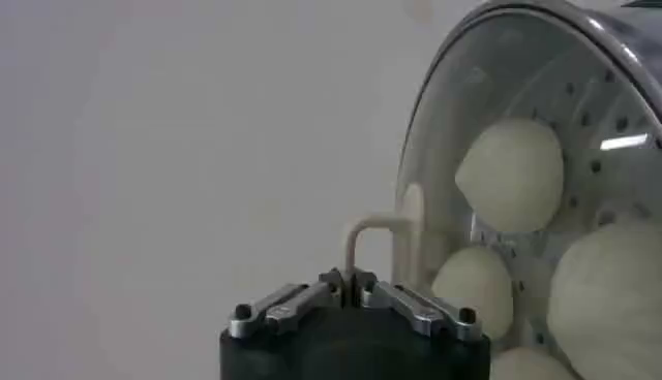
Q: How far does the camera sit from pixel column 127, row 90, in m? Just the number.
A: 0.521
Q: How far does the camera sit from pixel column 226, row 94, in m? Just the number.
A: 0.526
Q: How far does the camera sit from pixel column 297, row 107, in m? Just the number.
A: 0.530
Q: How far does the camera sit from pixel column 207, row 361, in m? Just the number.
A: 0.518
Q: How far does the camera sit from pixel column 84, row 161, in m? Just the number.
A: 0.515
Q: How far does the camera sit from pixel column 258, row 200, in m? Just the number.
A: 0.526
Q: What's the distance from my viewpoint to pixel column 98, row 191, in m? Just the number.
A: 0.515
